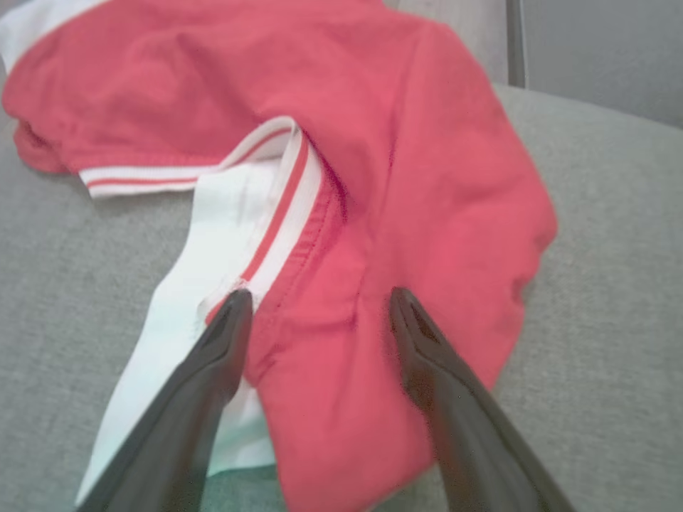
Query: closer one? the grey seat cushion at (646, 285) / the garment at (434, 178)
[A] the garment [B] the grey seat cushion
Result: A
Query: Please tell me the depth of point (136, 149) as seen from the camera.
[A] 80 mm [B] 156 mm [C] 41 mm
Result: B
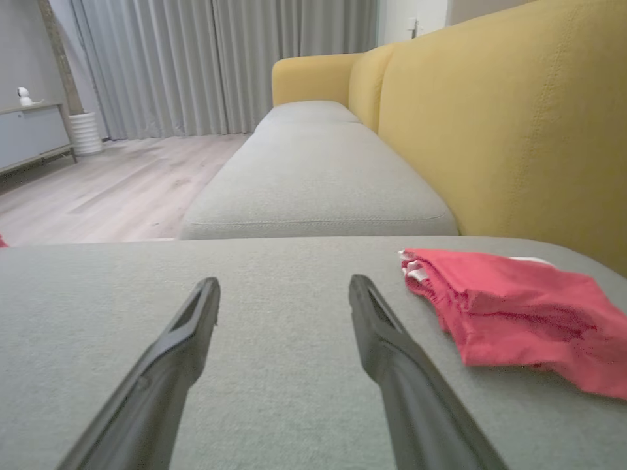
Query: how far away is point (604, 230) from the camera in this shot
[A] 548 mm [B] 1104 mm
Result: A
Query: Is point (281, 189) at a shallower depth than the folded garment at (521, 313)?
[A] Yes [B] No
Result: B
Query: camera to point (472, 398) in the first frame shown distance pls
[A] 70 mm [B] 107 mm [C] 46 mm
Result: A
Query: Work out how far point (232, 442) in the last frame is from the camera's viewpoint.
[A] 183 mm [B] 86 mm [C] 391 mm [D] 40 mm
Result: A
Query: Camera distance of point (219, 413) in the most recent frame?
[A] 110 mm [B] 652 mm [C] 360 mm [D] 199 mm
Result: D
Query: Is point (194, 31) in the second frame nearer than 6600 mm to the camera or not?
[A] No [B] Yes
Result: B
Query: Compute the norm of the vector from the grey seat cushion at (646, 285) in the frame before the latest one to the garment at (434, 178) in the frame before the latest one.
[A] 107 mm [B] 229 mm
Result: A
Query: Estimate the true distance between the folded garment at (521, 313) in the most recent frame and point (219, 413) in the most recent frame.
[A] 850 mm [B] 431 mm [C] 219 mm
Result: C
